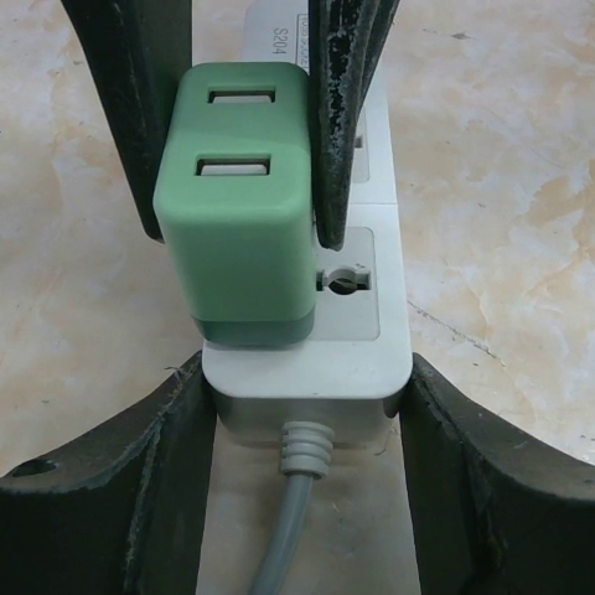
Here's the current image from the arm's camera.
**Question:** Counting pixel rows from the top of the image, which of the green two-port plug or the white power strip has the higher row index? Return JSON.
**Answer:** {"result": "the white power strip"}

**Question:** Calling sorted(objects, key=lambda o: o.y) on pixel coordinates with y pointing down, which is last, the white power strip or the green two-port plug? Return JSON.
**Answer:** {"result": "the white power strip"}

